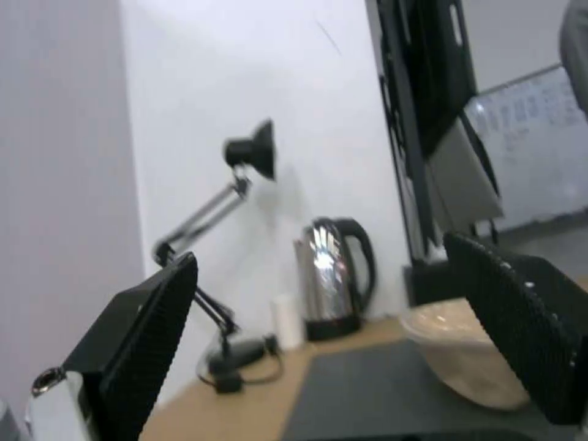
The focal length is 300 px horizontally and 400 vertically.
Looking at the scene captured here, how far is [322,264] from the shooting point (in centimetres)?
74.3

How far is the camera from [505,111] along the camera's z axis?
2.471 meters

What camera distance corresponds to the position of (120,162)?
100.6 centimetres

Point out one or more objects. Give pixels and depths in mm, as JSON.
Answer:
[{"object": "tan bowl", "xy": [456, 353], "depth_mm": 299}]

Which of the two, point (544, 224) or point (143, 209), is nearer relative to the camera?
point (143, 209)

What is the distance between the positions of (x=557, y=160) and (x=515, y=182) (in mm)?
322

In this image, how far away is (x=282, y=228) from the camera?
3.041 feet

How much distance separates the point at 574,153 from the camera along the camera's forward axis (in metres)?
2.354

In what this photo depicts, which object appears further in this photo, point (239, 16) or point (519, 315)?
point (239, 16)

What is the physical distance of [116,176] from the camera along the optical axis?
3.219 feet

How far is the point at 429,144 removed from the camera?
1.074m

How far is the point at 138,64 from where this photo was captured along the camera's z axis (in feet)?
3.545

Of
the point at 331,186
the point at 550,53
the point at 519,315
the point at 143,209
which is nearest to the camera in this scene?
the point at 519,315

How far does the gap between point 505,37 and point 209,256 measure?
9.570 feet

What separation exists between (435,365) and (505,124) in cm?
277.2

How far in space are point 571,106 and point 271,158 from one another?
289.0 centimetres

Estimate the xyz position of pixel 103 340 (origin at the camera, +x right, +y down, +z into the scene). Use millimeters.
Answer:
(-48, 22, 75)

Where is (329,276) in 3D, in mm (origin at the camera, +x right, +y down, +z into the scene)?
(89, 99, 736)
